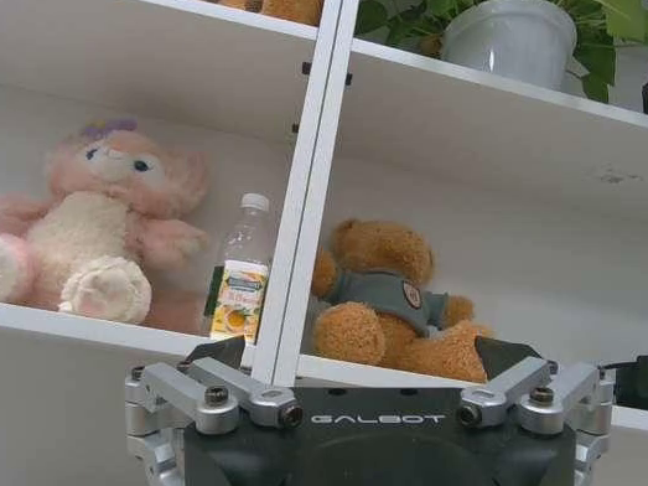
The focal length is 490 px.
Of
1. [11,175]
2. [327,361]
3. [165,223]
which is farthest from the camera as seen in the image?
[11,175]

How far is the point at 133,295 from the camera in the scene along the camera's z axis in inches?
17.46

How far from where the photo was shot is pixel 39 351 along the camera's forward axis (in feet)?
1.998

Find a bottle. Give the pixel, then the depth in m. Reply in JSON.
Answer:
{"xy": [238, 272], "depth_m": 0.468}

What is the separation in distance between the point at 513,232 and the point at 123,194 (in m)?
0.562

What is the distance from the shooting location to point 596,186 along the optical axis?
70.6cm

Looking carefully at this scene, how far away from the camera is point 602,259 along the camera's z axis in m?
0.762

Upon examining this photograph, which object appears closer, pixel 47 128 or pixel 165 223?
pixel 165 223

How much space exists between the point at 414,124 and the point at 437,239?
0.186 metres

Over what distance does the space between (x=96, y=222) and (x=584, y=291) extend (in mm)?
694

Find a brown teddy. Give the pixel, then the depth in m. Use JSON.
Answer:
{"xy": [387, 300], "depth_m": 0.558}

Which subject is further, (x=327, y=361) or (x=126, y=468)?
(x=126, y=468)

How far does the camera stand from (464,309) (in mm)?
607

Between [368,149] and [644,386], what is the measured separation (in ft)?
1.522

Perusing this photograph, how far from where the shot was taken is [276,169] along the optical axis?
72.3cm

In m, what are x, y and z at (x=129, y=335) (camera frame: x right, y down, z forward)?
(-0.161, 0.076, 0.405)

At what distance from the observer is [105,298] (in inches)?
17.12

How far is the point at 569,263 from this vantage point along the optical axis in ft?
2.466

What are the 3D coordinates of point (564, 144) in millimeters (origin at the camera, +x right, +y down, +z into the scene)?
(313, -128, 617)
